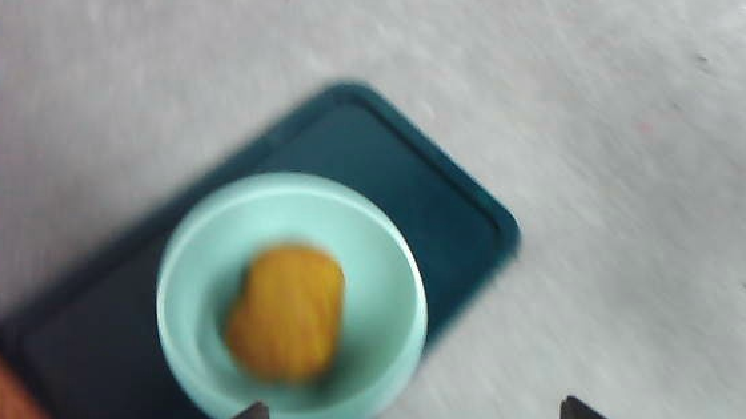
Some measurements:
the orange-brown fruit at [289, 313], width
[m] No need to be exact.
I'd put it at 0.06 metres.

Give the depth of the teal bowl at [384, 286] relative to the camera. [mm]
Depth: 317 millimetres.

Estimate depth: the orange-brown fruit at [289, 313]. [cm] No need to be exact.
It's 30 centimetres away.

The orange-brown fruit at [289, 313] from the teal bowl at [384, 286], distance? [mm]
Best guess: 51 millimetres.

